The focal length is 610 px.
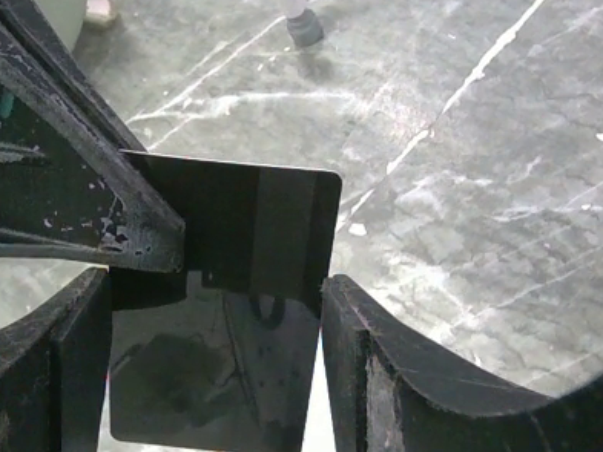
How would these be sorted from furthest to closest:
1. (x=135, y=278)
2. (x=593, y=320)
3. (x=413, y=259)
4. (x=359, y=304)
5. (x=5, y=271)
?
(x=5, y=271)
(x=413, y=259)
(x=593, y=320)
(x=135, y=278)
(x=359, y=304)

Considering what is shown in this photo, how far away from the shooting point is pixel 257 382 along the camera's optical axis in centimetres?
15.5

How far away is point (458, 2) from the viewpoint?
33.9 centimetres

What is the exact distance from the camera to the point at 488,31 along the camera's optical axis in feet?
1.075

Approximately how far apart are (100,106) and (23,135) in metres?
0.023

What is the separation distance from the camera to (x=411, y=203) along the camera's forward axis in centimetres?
31.2

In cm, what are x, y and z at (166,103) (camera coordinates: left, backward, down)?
(8.8, -38.7, -8.0)

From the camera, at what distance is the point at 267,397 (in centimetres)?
15.6

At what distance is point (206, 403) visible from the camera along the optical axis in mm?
157

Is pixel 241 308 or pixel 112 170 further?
pixel 241 308

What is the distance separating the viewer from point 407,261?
0.304 meters

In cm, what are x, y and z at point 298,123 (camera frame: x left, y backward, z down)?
(0.2, -34.9, -5.9)

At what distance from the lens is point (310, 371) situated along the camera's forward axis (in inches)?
3.85

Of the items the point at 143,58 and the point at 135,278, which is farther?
the point at 143,58

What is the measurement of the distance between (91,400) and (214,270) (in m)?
0.060

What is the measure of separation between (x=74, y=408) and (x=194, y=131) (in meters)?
0.310

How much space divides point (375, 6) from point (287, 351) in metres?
0.264

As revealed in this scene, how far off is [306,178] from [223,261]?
2.8 centimetres

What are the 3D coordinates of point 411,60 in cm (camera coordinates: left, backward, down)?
(-6.0, -33.7, -9.2)

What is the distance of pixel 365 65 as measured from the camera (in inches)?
13.64

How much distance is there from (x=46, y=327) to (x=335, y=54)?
0.290m

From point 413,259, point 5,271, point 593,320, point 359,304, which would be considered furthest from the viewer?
point 5,271
